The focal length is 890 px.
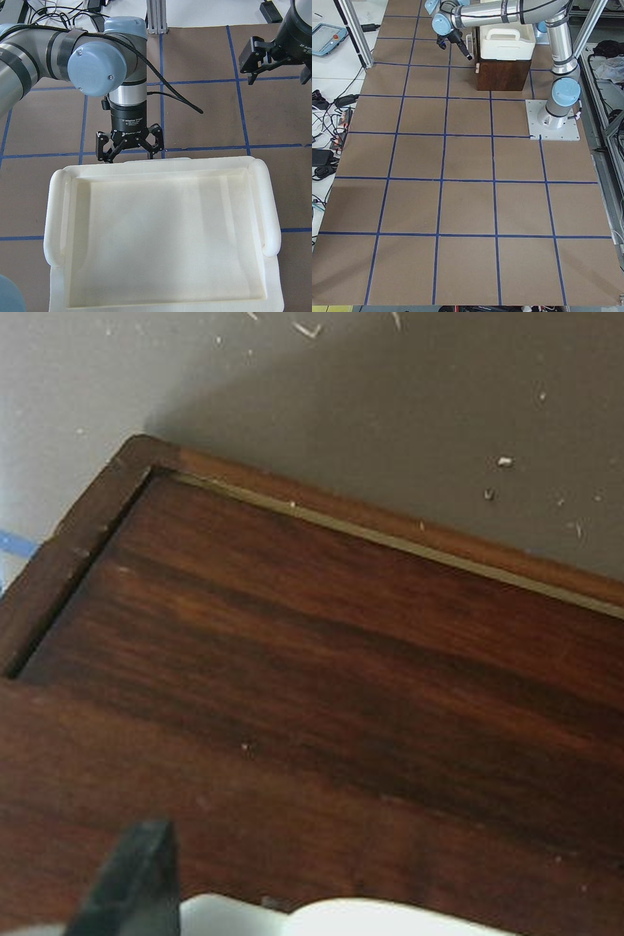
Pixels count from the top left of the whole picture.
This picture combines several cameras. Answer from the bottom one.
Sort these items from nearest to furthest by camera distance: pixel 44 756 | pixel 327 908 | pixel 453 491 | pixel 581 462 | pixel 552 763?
pixel 327 908, pixel 44 756, pixel 552 763, pixel 581 462, pixel 453 491

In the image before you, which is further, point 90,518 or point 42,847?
point 90,518

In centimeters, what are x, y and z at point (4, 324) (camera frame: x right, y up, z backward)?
(-9.2, 9.0, -27.2)

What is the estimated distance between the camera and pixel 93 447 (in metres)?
0.297

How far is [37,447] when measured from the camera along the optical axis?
0.304 meters

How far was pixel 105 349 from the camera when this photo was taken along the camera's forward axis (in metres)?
0.268

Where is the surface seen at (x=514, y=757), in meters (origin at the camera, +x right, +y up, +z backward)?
(0.052, -0.035, -0.227)

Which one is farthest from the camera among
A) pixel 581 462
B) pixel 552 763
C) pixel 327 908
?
pixel 581 462

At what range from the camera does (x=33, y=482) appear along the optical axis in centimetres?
31.6

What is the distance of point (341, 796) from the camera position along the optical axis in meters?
0.199

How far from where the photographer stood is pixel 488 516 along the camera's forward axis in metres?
0.272

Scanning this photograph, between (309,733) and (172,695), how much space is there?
3.5 centimetres

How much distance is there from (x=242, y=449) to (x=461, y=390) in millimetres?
73

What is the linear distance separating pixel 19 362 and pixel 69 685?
11.8cm

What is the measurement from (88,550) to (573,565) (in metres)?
0.146

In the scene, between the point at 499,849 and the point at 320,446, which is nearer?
the point at 499,849

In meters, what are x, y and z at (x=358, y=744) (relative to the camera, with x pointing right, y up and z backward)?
(0.012, -0.030, -0.223)

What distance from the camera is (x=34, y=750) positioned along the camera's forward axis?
0.656 feet

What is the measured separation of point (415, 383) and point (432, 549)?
0.051 meters

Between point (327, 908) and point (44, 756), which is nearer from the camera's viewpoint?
point (327, 908)

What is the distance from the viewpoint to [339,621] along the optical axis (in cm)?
24.9

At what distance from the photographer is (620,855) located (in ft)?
0.694

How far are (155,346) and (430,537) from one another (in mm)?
99
